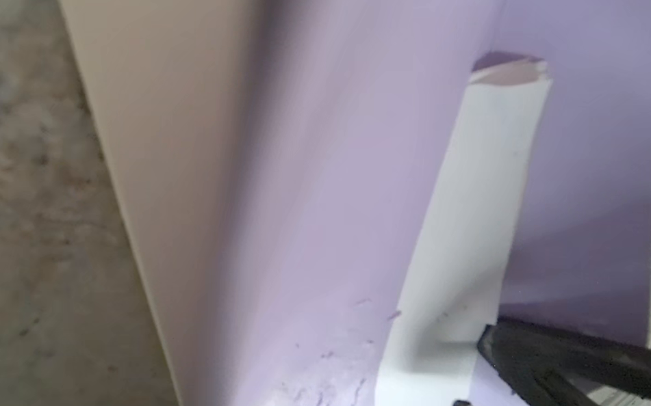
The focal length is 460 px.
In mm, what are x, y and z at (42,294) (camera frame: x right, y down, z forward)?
(-39, 12, 56)

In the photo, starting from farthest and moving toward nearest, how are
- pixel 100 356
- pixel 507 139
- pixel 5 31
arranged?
pixel 507 139 → pixel 100 356 → pixel 5 31

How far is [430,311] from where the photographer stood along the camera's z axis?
136 millimetres

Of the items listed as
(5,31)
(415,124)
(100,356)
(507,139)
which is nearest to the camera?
(5,31)

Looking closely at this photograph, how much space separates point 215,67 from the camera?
60mm

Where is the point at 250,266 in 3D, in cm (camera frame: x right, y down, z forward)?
(-1.4, 1.1, 8.1)

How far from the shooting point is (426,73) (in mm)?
90

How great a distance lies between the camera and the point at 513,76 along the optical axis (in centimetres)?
10.8

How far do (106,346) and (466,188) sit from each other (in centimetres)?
8.5

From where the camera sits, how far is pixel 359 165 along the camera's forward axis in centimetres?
8.9

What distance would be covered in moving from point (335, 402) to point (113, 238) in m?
0.08

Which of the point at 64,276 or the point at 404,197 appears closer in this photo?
the point at 64,276

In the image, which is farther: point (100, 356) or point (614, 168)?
point (614, 168)

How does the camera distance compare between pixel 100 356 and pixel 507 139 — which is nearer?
pixel 100 356

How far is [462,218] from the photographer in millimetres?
123

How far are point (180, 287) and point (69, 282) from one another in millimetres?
19

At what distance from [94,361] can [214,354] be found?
24 millimetres

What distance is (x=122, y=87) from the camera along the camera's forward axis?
0.05 meters

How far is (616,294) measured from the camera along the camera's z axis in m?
0.16

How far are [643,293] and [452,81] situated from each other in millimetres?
99

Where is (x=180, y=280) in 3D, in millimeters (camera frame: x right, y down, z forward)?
(-24, 12, 72)

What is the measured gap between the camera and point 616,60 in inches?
4.71
